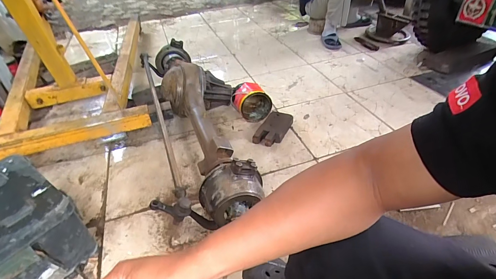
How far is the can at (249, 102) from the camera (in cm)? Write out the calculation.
Opposite edges: (236, 85), (265, 117)
True span: about 20.1 cm
Span in pixels = sqrt((265 - 236)^2 + (117 - 85)^2) = 43 px
Focal length: about 280 px
Distance from the camera = focal length * true span / span in pixels = 280 * 20.1 / 43 = 130.9 cm
